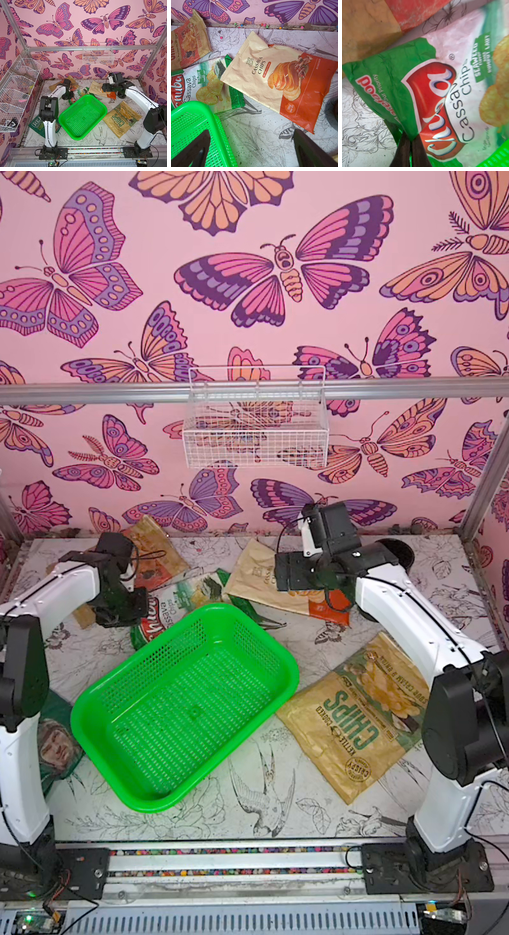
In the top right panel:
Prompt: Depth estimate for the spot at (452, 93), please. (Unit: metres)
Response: 0.108 metres

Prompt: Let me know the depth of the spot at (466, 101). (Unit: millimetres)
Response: 118 millimetres

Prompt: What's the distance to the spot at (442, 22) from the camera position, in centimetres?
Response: 10.3 centimetres

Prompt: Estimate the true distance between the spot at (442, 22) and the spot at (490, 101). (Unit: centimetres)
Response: 10.9 centimetres

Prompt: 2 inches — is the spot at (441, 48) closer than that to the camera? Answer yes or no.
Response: No

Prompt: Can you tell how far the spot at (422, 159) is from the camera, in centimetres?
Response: 6.0 centimetres

